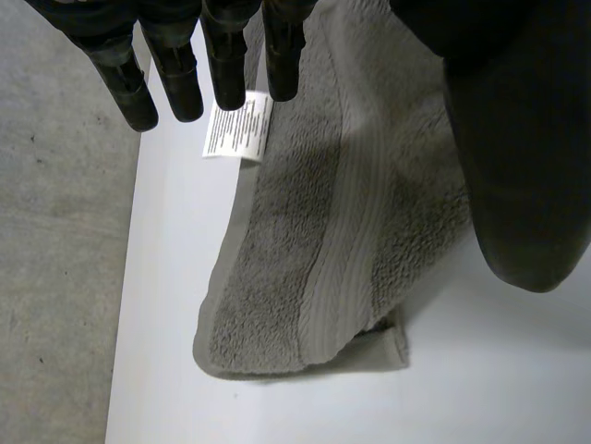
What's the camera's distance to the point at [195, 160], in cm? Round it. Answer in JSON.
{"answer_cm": 48}
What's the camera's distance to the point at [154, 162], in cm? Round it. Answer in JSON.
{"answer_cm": 62}
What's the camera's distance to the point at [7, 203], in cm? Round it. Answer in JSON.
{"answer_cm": 55}
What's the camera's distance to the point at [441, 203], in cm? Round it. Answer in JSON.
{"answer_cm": 17}
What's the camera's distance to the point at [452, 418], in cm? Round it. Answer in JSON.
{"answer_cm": 17}
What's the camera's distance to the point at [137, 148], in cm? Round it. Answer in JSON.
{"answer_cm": 71}
